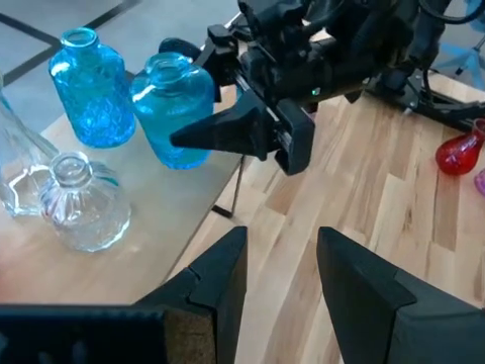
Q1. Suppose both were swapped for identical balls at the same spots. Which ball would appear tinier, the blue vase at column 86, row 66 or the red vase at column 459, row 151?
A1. The red vase.

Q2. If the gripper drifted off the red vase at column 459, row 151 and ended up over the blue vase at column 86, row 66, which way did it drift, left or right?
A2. Left.

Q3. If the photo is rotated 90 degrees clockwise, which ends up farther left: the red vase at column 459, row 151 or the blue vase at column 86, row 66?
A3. The red vase.

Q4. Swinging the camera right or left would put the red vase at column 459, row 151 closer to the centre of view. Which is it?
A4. Right.

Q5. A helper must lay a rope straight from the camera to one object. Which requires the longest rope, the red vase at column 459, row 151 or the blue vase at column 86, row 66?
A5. The red vase.

